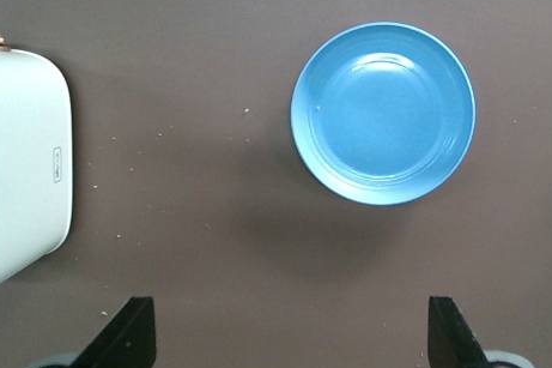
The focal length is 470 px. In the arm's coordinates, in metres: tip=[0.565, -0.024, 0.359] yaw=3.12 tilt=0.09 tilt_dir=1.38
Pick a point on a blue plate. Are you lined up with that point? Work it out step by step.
Blue plate: pixel (383, 102)
Spot straight below the gripper: (317, 131)
Gap right in the image ≈ 0.074 m
Gap up in the image ≈ 0.032 m
Image right, in the arm's axes = (cos(yaw), sin(yaw)) = (cos(3.12), sin(3.12)) = (-1.000, 0.022)
Image up, in the arm's axes = (-sin(yaw), cos(yaw)) = (-0.022, -1.000)
Move = gap right × image right + gap up × image up = 0.074 × (-1.000, 0.022) + 0.032 × (-0.022, -1.000) = (-0.075, -0.030) m
Target = tip + move = (0.565, -0.024) + (-0.075, -0.030) = (0.490, -0.054) m
Distance to move = √((-0.075)² + (-0.030)²) = 0.081 m
Lined up (within 0.02 m)? 0.081 ≥ 0.02, so no
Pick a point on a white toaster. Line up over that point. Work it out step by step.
White toaster: pixel (2, 101)
Spot straight below the gripper: (317, 131)
Gap right in the image ≈ -0.274 m
Gap up in the image ≈ 0.051 m
Image right, in the arm's axes = (cos(yaw), sin(yaw)) = (cos(3.12), sin(3.12)) = (-1.000, 0.022)
Image up, in the arm's axes = (-sin(yaw), cos(yaw)) = (-0.022, -1.000)
Move = gap right × image right + gap up × image up = -0.274 × (-1.000, 0.022) + 0.051 × (-0.022, -1.000) = (0.273, -0.057) m
Target = tip + move = (0.565, -0.024) + (0.273, -0.057) = (0.838, -0.081) m
Distance to move = √(0.273² + (-0.057)²) = 0.279 m
Already lined up (within 0.02 m)? 0.279 ≥ 0.02, so no
